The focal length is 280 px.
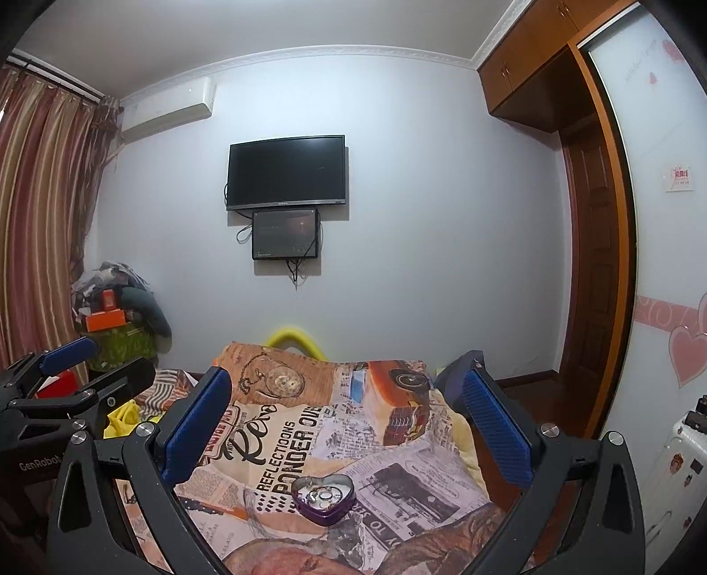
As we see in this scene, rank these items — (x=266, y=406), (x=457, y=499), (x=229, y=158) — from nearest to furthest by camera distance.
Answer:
(x=457, y=499) → (x=266, y=406) → (x=229, y=158)

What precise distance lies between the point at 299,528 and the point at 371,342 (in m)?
1.426

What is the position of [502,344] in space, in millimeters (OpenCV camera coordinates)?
(1070, 398, 1750)

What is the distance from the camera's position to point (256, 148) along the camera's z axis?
1469 millimetres

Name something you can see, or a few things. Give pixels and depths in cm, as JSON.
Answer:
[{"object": "quilt", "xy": [336, 428], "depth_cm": 56.7}]

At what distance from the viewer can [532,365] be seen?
179.2 cm

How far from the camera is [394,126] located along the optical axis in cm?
155.8

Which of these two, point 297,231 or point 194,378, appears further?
point 297,231

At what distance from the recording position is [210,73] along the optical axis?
4.693 ft

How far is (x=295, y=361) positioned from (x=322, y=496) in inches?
27.33

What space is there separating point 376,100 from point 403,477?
1.945 meters

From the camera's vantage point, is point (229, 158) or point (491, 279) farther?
point (491, 279)

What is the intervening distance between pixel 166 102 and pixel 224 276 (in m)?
1.415

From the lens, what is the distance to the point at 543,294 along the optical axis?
1.726 m

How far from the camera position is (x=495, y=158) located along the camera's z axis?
5.264 feet

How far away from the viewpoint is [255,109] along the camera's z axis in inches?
59.10

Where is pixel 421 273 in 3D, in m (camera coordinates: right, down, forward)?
(0.417, -0.084, 1.664)

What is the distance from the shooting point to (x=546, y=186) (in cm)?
163.8
